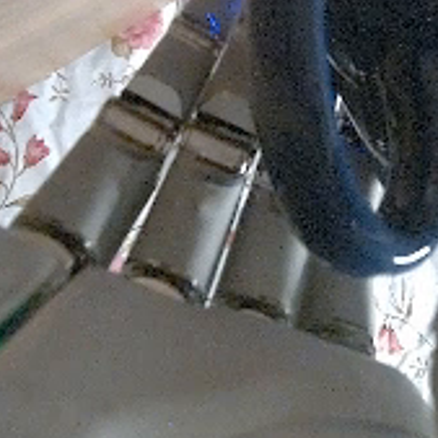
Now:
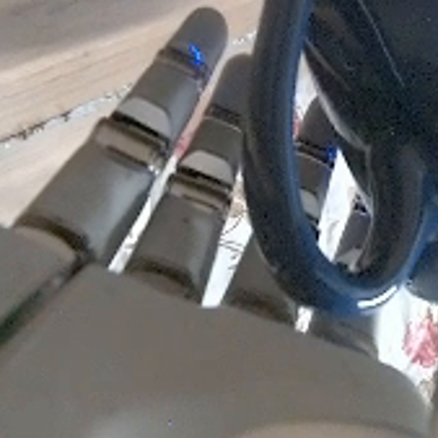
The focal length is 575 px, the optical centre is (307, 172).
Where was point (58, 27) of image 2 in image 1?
out of view
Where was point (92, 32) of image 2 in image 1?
out of view
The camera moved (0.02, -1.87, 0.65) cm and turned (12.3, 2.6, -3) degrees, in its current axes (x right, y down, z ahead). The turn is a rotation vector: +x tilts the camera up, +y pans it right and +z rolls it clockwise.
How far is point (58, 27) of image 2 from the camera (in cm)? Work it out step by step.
In image 1: out of view, so can't triangulate
Depth by eye ≈ 15.8 cm
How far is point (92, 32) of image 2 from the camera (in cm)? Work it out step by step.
In image 1: out of view, so can't triangulate
Depth by eye ≈ 17.2 cm
